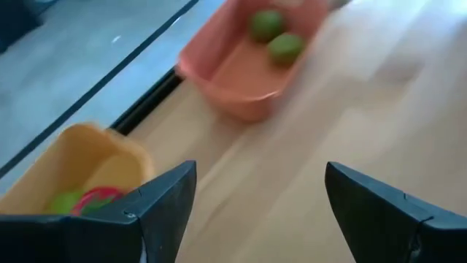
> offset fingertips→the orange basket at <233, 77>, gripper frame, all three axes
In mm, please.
left: 14, then up: 12, then forward: 290
